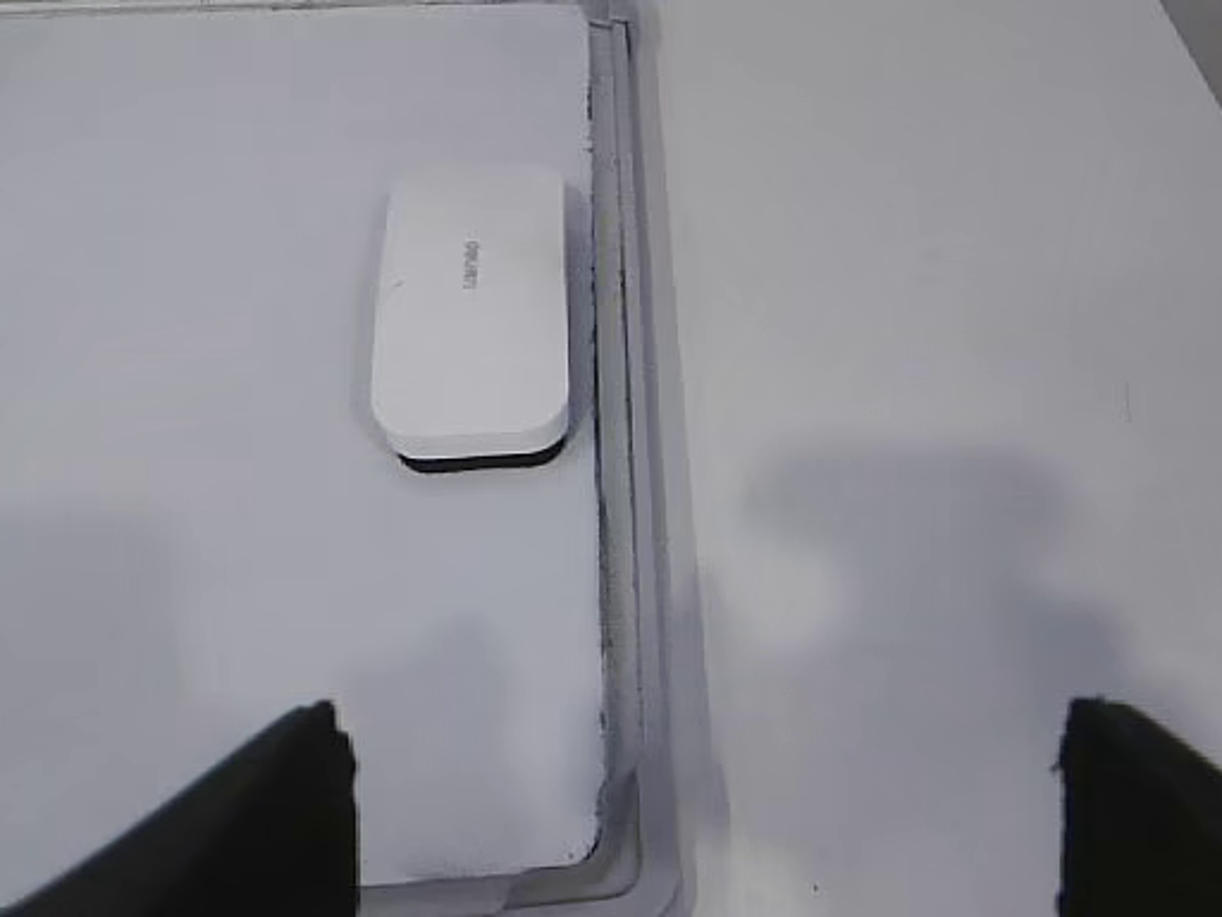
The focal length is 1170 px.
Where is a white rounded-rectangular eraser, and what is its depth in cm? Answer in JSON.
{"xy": [468, 345], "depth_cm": 37.5}
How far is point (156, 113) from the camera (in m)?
0.50
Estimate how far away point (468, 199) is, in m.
0.42
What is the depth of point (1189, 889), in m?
0.09
